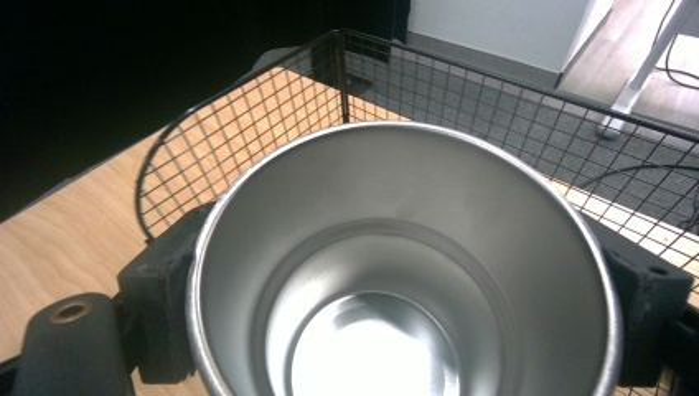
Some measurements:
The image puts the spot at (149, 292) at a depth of 6.3 cm.
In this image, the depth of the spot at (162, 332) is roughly 6.5 cm.
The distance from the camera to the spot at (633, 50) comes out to 168.7 cm.
